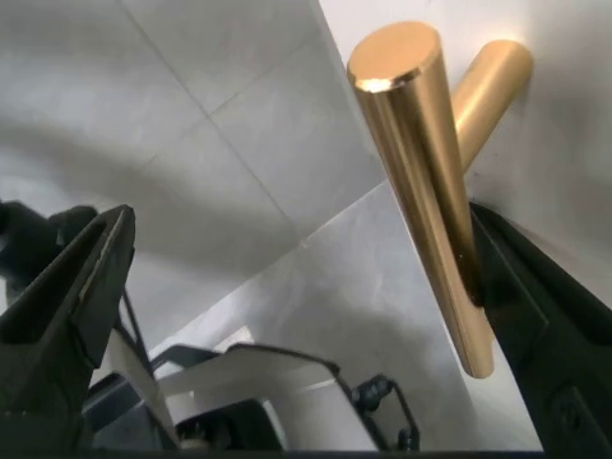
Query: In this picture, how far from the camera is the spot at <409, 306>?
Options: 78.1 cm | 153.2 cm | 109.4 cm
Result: 78.1 cm
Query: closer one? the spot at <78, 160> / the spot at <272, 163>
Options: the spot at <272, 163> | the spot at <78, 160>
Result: the spot at <78, 160>
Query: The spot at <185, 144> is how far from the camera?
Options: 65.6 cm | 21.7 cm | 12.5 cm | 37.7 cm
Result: 65.6 cm
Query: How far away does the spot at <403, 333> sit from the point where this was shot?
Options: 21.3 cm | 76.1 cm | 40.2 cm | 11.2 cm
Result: 76.1 cm
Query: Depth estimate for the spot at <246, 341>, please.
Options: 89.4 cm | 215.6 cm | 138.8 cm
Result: 89.4 cm
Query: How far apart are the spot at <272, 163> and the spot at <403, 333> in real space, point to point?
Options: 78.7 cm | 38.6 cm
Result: 38.6 cm
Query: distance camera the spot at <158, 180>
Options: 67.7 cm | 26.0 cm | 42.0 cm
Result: 67.7 cm
